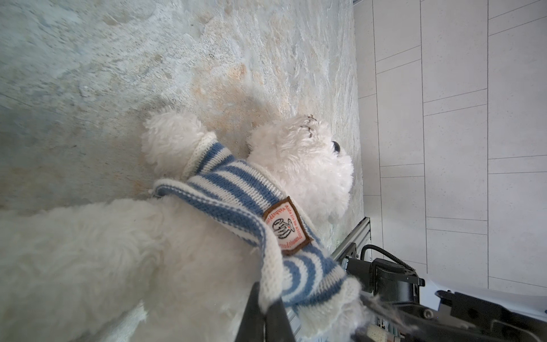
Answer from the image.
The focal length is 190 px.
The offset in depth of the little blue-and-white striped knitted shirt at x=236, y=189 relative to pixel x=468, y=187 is -420 mm.
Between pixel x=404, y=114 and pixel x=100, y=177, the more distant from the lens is pixel x=404, y=114.
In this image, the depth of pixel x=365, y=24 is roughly 657 mm.
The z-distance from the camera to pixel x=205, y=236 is 112 mm.
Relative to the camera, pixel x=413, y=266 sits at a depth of 655 mm.
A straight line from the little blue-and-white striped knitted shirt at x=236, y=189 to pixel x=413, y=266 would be 795 mm long.
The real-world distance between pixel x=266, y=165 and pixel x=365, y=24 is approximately 781 mm.
